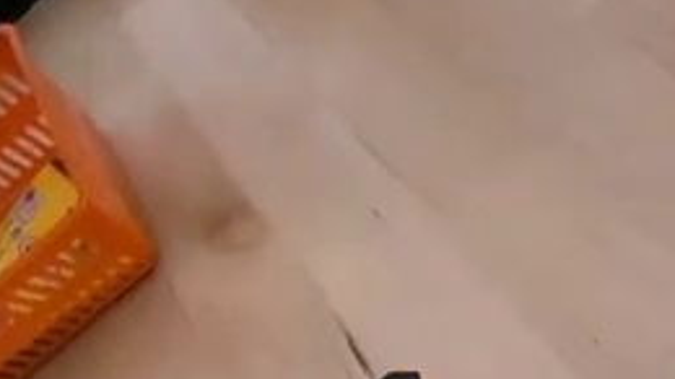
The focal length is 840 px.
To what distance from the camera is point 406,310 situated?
291 millimetres

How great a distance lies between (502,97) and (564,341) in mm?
97

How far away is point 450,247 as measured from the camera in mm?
293

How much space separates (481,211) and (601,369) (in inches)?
2.83

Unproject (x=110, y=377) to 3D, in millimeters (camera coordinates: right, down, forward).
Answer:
(-87, 75, 347)

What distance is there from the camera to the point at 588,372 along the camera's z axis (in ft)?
0.815

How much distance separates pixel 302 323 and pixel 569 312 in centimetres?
10.0

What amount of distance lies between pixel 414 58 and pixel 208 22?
11.3cm

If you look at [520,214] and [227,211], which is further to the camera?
[227,211]

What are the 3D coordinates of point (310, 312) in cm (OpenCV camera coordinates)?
(-0.9, 4.5, 31.1)

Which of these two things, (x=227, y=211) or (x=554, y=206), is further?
(x=227, y=211)

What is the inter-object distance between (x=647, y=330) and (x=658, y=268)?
0.020m

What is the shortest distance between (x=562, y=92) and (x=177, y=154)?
17.0 centimetres

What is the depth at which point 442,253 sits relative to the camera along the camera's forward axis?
293 mm

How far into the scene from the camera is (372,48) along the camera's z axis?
350 mm

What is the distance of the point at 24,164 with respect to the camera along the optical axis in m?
0.408

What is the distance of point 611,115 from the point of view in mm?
282

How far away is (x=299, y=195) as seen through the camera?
0.337 meters

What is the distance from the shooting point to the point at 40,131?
0.400m

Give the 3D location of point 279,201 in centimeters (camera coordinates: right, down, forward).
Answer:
(-2.1, 0.5, 34.1)
